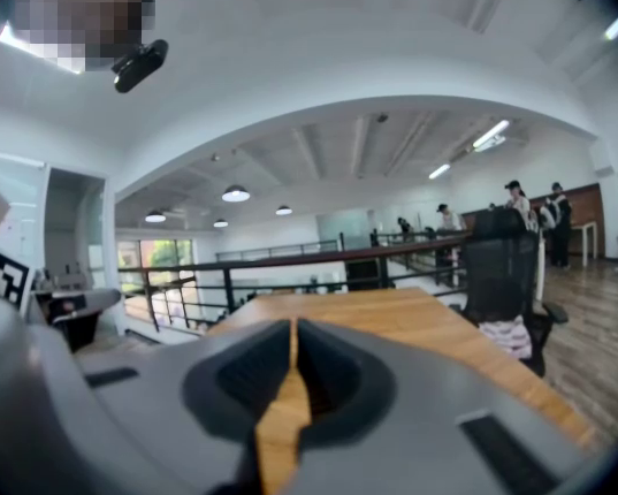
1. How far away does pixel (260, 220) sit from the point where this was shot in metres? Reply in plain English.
Maybe 6.79 metres.
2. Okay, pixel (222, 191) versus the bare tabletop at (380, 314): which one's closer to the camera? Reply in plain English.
Should be the bare tabletop at (380, 314).
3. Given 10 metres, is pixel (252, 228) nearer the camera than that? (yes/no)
Yes
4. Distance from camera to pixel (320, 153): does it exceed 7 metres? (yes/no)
No
